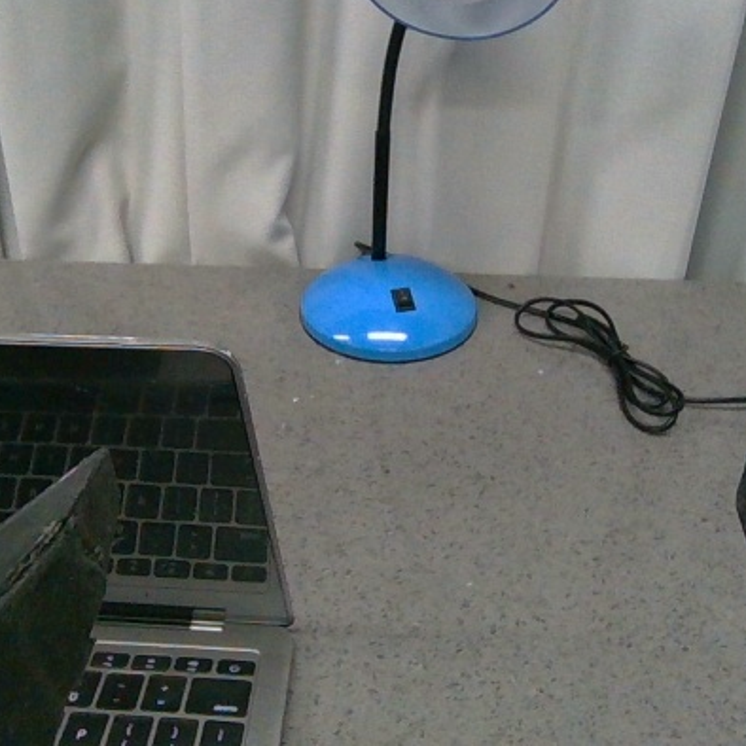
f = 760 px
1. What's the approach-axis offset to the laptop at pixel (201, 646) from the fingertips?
The forward distance from the fingertips along the gripper's axis to the laptop at pixel (201, 646) is 5.8 in.
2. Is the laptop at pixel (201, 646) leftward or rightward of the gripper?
Relative to my fingers, the laptop at pixel (201, 646) is on my left.
